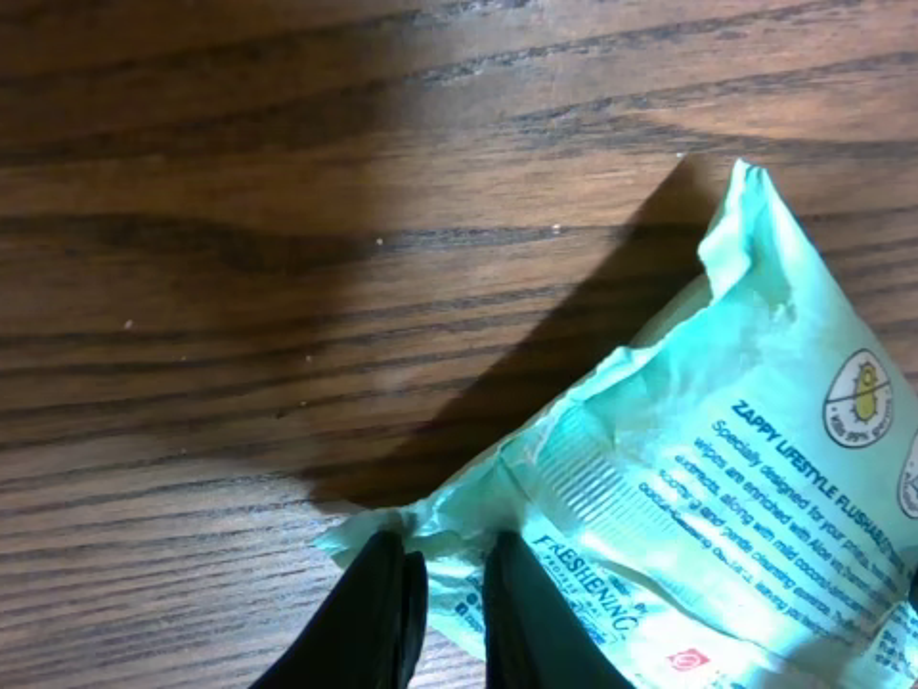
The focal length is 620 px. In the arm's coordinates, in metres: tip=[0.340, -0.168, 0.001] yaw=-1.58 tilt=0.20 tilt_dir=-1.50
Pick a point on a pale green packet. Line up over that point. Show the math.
Pale green packet: pixel (731, 488)
Going straight down, the gripper lands at: (427, 566)
Error right in the image ≈ 0.037 m
Error up in the image ≈ 0.020 m
Image right, in the arm's axes = (cos(yaw), sin(yaw)) = (cos(-1.58), sin(-1.58)) = (-0.009, -1.000)
Image up, in the arm's axes = (-sin(yaw), cos(yaw)) = (1.000, -0.009)
Move = error right · image right + error up · image up = 0.037 · (-0.009, -1.000) + 0.020 · (1.000, -0.009) = (0.020, -0.037) m
New position = tip + move = (0.340, -0.168) + (0.020, -0.037) = (0.360, -0.205) m
Length of the move = √(0.020² + (-0.037)²) = 0.042 m
Lined up before moving (within 0.02 m)? 0.042 ≥ 0.02, so no
